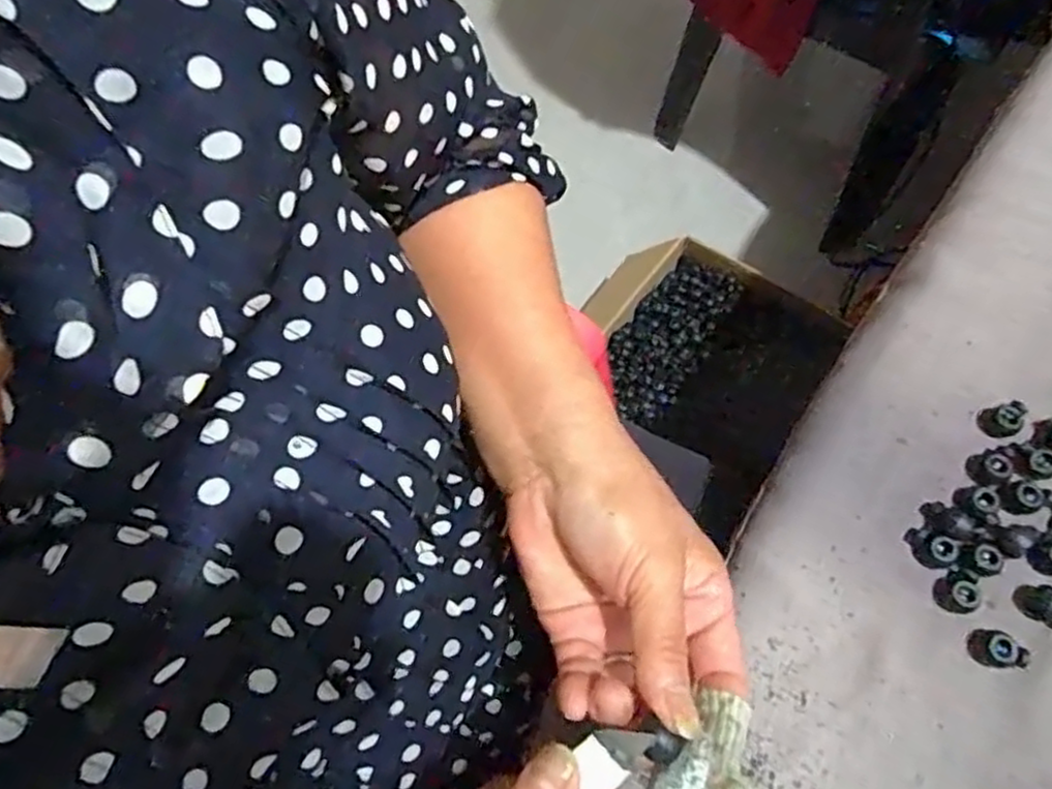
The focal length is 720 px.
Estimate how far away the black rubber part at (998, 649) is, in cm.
31.8
